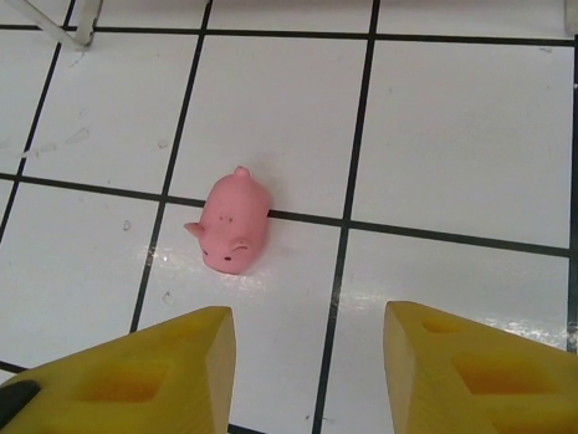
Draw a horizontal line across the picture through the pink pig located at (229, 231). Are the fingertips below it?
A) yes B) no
A
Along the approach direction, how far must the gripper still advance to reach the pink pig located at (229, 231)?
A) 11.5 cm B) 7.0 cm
A
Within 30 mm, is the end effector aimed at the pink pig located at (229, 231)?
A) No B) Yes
A
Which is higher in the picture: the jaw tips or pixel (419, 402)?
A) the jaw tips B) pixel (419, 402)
A
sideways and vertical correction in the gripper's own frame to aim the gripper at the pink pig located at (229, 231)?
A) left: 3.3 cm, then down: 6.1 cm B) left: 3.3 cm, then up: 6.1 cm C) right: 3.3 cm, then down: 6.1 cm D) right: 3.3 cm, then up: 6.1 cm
A
